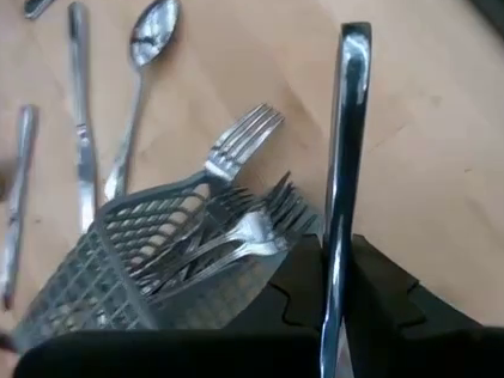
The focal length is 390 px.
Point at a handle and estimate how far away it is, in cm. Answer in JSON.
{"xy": [26, 121], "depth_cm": 38.1}
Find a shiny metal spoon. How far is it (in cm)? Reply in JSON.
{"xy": [155, 25], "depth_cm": 30.8}
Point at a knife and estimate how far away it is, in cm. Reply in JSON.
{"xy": [78, 11], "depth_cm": 34.9}
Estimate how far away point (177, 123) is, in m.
0.31
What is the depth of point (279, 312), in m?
0.06
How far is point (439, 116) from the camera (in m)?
0.22
